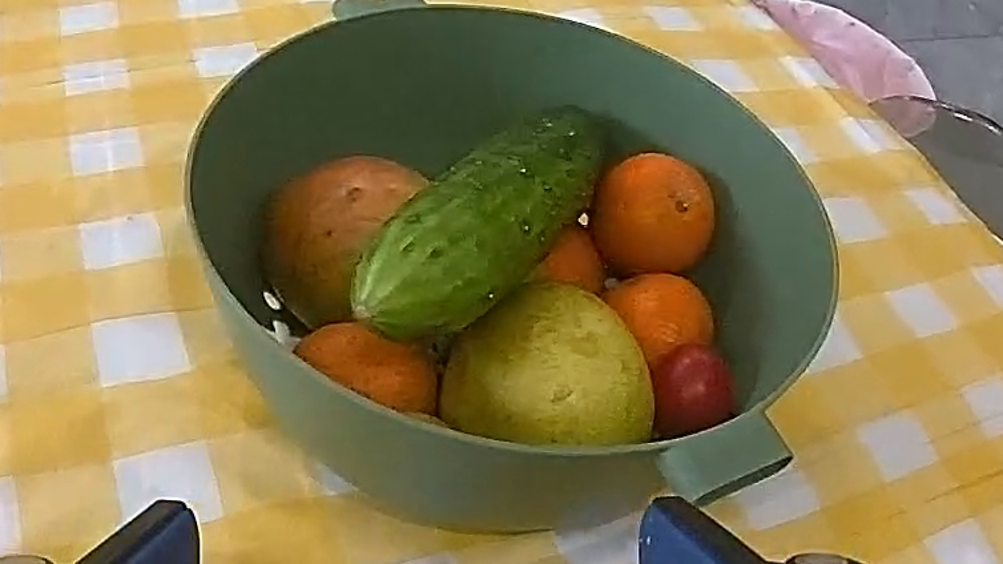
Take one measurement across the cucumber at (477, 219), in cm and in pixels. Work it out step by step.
Physical span ≈ 3.8 cm
Edges: (439, 174), (526, 278)
Span in the image = sqrt((526 - 439)^2 + (278 - 174)^2) = 136 px
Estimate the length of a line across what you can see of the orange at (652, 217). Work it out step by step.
Physical span ≈ 4.3 cm
Edges: (647, 150), (656, 272)
Span in the image = sqrt((656 - 647)^2 + (272 - 150)^2) = 122 px
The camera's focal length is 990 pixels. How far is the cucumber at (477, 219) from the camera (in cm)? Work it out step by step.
Distance = focal length * physical span / span in the image = 990 * 3.8 / 136 = 27.7 cm
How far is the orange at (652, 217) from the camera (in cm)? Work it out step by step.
Distance = focal length * physical span / span in the image = 990 * 4.3 / 122 = 34.9 cm
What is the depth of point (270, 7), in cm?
50.0
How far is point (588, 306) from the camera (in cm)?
28.5
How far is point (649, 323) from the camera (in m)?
0.314
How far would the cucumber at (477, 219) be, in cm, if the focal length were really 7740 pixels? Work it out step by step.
Distance = focal length * physical span / span in the image = 7740 * 3.8 / 136 = 216.3 cm
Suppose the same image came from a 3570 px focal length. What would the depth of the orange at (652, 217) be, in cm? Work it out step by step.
Distance = focal length * physical span / span in the image = 3570 * 4.3 / 122 = 125.8 cm
